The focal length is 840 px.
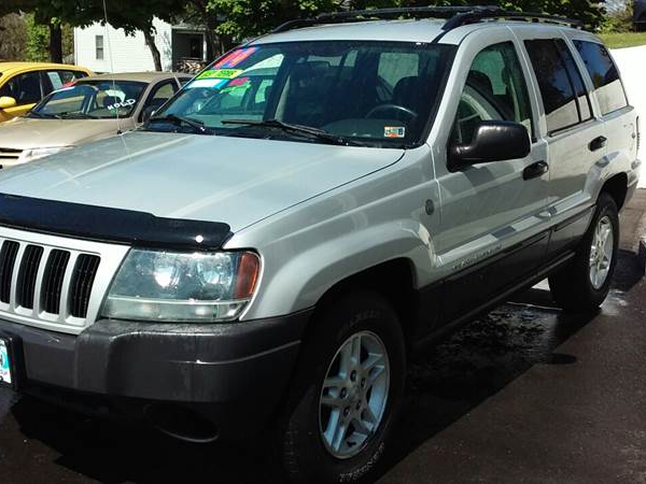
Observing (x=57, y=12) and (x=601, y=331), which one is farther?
(x=57, y=12)

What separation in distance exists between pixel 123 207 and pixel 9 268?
0.50 metres

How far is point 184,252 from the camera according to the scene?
2.79 m

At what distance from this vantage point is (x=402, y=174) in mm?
3486

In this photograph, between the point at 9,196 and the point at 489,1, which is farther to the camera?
the point at 489,1

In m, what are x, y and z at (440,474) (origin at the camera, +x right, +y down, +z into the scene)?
(0.50, 0.99, 3.57)

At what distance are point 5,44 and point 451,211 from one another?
45.0 m

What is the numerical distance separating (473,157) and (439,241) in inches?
16.2

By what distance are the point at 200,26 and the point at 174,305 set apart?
3808 centimetres

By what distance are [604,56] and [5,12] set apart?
18.8 metres

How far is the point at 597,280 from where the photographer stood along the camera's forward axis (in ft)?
19.3

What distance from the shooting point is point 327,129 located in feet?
12.8

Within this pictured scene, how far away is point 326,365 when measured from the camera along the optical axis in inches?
122

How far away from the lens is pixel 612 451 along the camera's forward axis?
3865mm

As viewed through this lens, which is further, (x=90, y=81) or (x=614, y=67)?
(x=90, y=81)

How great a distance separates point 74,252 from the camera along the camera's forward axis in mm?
2882

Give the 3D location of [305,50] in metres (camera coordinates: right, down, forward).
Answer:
(-0.09, -1.02, 4.44)

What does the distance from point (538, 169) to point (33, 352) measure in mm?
2794

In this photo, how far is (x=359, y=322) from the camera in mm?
3222

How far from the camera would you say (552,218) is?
475cm

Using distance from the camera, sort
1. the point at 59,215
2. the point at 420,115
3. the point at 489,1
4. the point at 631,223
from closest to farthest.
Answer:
the point at 59,215, the point at 420,115, the point at 631,223, the point at 489,1

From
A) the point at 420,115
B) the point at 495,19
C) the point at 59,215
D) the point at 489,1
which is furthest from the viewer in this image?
the point at 489,1

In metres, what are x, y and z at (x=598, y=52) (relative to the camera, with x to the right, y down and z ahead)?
(1.90, -1.32, 5.87)
